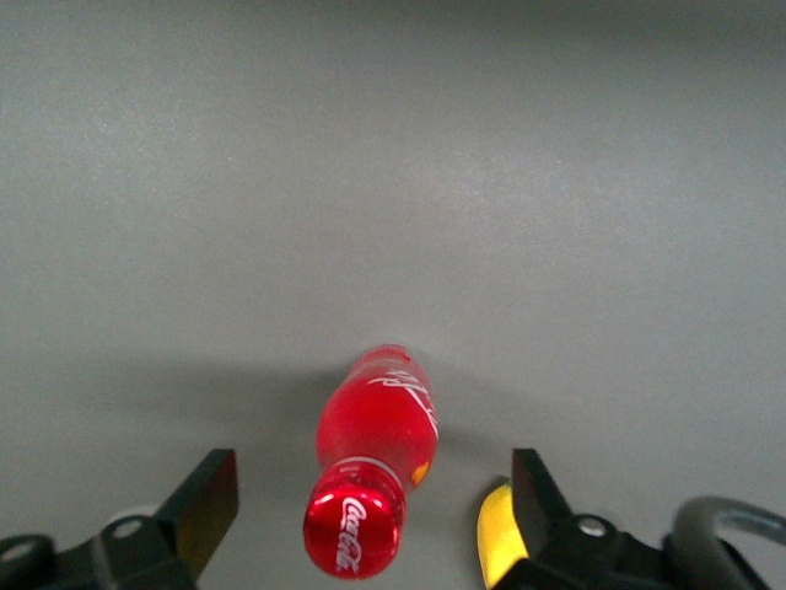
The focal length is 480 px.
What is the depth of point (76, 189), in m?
0.308
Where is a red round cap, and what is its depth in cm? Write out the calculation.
Location: (353, 523)
Endpoints: (307, 509), (400, 527)
Apparent size = √((400 - 307)² + (527 - 509)²) = 95 px
Actual size ≈ 2.5 cm
Depth = focal length · actual size / apparent size = 480 · 2.5 / 95 = 12.6 cm
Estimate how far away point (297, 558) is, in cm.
31.4
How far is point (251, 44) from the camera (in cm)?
30.1
